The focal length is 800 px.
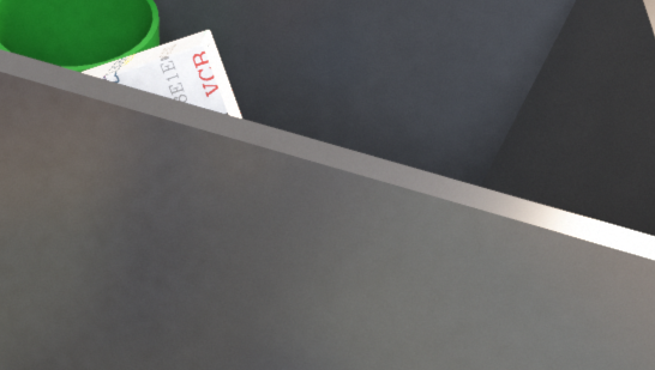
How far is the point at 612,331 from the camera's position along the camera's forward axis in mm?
239

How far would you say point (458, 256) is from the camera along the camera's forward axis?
0.230 meters

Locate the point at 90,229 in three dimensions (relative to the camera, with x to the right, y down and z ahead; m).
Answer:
(-0.074, 0.014, 0.245)

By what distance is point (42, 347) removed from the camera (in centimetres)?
29.0

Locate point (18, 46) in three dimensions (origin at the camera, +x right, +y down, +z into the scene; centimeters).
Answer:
(-16.5, -7.5, 41.6)

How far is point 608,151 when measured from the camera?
334 mm

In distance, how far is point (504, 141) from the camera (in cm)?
50.2

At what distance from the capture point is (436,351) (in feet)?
0.843

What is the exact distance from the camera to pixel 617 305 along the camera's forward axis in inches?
9.16

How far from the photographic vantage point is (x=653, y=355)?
0.243 m

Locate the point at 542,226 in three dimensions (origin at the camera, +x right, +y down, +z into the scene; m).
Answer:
(0.057, 0.011, 0.218)

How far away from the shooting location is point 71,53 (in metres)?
0.446
